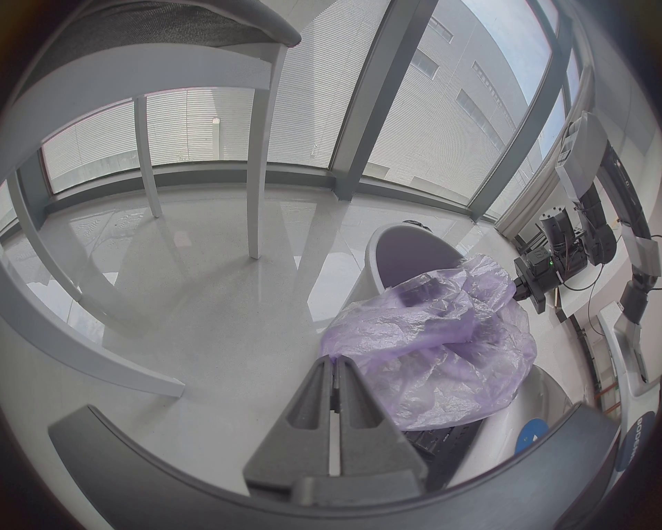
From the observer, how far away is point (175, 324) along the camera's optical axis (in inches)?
10.26

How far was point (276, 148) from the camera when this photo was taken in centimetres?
62.0

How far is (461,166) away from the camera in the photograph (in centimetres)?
95.7

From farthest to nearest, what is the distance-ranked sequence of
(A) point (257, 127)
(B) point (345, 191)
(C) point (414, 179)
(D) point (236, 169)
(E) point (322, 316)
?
(C) point (414, 179)
(B) point (345, 191)
(D) point (236, 169)
(E) point (322, 316)
(A) point (257, 127)

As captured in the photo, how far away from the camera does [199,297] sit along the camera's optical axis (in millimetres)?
311

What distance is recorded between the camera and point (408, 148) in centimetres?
78.3

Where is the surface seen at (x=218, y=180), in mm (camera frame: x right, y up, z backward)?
(-419, 313, -551)

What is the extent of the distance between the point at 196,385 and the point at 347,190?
756mm

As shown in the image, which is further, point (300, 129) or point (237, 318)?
point (300, 129)

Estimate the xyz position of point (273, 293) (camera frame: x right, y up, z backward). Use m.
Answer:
(-0.126, -0.060, -0.375)

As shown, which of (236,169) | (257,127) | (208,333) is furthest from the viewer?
(236,169)

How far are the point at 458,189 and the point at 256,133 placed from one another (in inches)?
58.19

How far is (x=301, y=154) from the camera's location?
2.211ft

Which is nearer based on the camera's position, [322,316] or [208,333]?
[208,333]

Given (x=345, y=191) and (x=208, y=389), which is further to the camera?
(x=345, y=191)

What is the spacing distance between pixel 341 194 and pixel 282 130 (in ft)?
1.145

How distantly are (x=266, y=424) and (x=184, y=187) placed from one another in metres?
0.733

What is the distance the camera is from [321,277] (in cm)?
44.2

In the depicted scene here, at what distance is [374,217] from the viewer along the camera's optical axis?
717 mm

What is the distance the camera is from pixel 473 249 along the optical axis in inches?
34.85

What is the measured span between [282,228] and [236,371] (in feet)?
1.277

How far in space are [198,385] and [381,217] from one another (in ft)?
2.584

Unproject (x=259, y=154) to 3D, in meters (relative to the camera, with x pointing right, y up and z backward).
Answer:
(-0.112, 0.173, -0.239)
